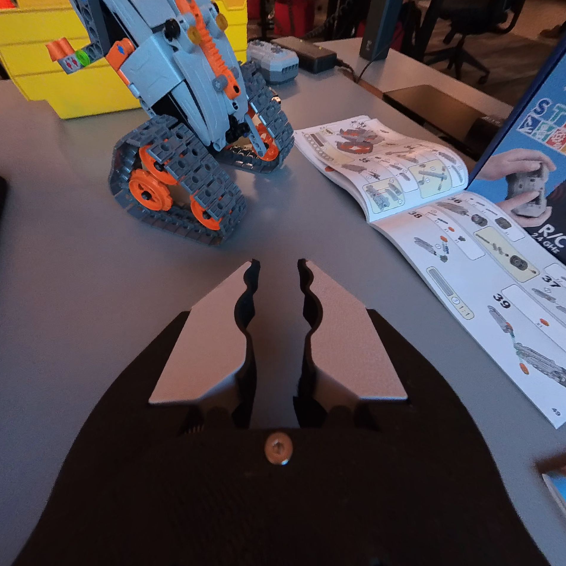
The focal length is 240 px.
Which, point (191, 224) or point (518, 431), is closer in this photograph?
point (518, 431)

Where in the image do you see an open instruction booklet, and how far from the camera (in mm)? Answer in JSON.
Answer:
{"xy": [429, 219], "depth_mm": 223}

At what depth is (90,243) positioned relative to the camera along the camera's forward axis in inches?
8.27

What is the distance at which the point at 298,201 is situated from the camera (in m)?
0.24

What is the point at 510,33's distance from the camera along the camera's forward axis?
3151 mm

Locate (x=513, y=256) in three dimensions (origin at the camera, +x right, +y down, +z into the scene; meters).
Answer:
(0.200, -0.023, 0.207)

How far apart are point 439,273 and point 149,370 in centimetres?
20.9

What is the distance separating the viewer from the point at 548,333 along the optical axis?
0.17m

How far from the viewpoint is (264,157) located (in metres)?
0.25

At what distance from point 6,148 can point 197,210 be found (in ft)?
0.95

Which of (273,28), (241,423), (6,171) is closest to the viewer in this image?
(241,423)

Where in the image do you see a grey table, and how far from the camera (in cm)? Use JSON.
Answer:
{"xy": [75, 275], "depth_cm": 19.2}

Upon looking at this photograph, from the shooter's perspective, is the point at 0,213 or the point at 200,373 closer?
the point at 200,373

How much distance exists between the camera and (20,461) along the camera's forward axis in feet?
0.42

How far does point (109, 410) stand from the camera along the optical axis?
0.201 feet

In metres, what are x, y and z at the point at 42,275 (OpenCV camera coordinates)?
(-0.192, -0.006, 0.191)

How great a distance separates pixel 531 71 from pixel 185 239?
4.01 metres

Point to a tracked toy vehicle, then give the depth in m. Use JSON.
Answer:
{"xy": [195, 145], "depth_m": 0.169}

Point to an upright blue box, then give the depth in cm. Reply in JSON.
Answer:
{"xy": [528, 157], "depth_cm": 19.8}

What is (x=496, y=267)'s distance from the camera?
0.657 feet

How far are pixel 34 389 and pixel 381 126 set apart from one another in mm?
441
